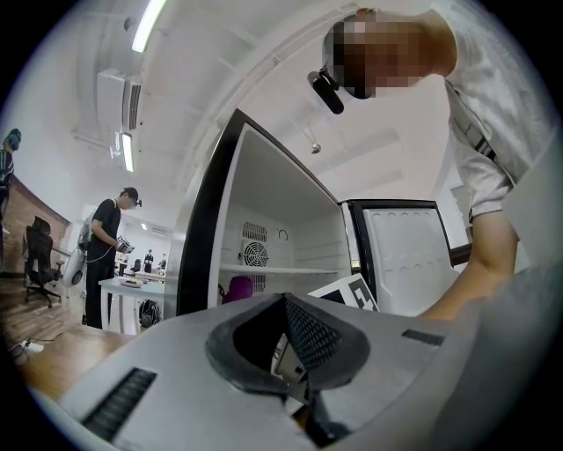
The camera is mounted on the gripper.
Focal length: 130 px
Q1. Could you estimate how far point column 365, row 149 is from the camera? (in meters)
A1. Measured from the camera, point column 365, row 149 is 2.696 meters away.

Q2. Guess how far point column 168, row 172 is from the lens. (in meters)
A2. The distance from the camera to point column 168, row 172 is 2.939 meters.

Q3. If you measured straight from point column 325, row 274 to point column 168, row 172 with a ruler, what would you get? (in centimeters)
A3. distance from point column 325, row 274 to point column 168, row 172 is roughly 452.0 centimeters

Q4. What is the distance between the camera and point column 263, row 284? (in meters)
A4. The distance from the camera to point column 263, row 284 is 0.372 meters.

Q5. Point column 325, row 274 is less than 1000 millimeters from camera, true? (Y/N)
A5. Y

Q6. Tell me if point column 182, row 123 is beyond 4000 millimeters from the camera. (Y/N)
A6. N

